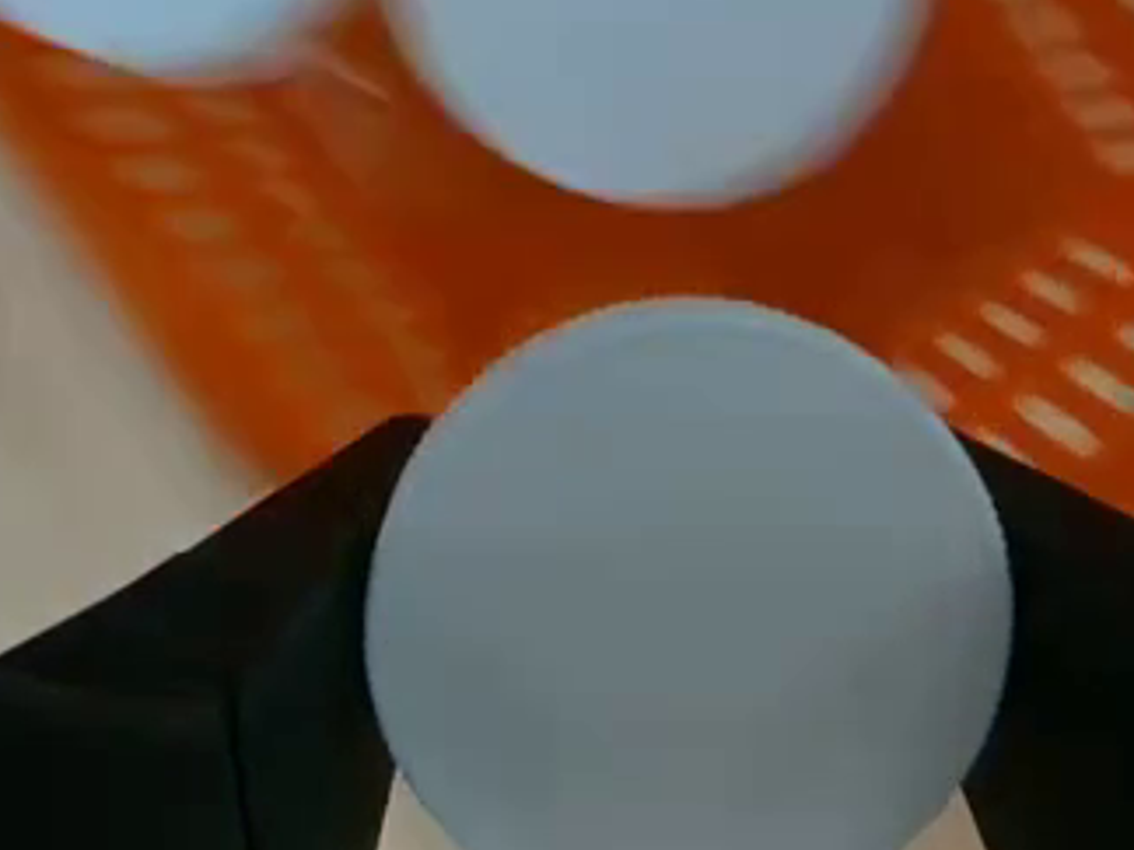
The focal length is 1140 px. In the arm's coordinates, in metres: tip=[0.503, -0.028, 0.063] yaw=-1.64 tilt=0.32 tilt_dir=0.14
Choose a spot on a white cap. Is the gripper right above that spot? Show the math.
White cap: at (691, 606)
Going straight down, the gripper lands at: (669, 468)
Gap right in the image ≈ 0.001 m
Gap up in the image ≈ -0.003 m
Image right, in the arm's axes = (cos(yaw), sin(yaw)) = (cos(-1.64), sin(-1.64)) = (-0.069, -0.998)
Image up, in the arm's axes = (-sin(yaw), cos(yaw)) = (0.998, -0.069)
Move = gap right × image right + gap up × image up = 0.001 × (-0.069, -0.998) + (-0.003) × (0.998, -0.069) = (-0.003, -0.001) m
Goal = tip + move = (0.503, -0.028) + (-0.003, -0.001) = (0.500, -0.029) m
Distance to move = √((-0.003)² + (-0.001)²) = 0.003 m
Lined up (within 0.02 m)? 0.003 < 0.02, so yes
